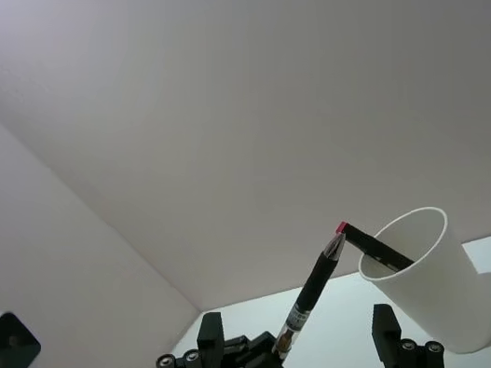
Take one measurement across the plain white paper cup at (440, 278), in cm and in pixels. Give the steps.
Physical size ≈ 7.2 cm
Edges: (409, 315), (464, 251)
Apparent size = sqrt((464 - 409)^2 + (315 - 251)^2) = 84 px
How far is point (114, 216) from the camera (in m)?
0.822
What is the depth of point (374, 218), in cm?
49.2
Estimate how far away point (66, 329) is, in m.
0.707
